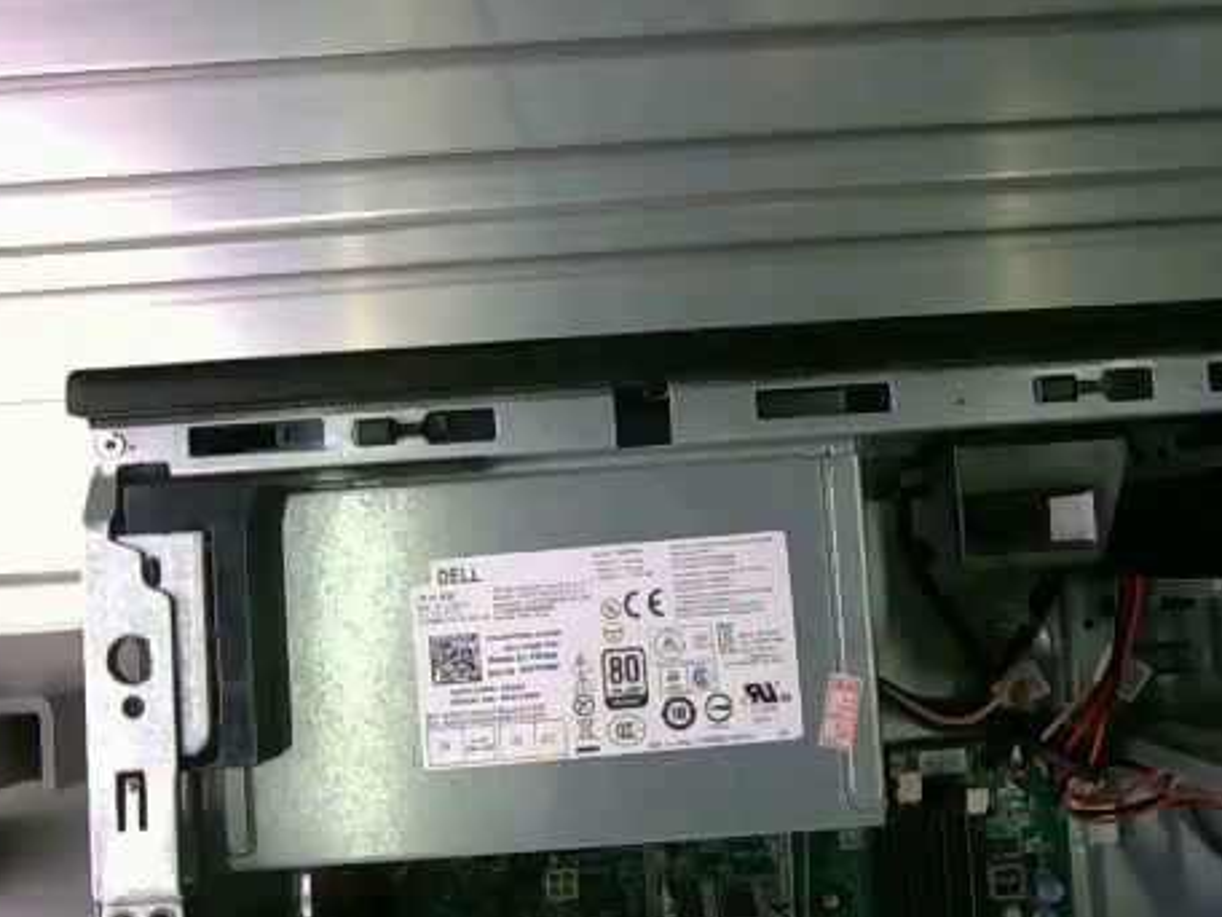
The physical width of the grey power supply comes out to 7.7 cm.
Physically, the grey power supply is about 11.8 cm in length.
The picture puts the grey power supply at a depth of 21.6 cm.
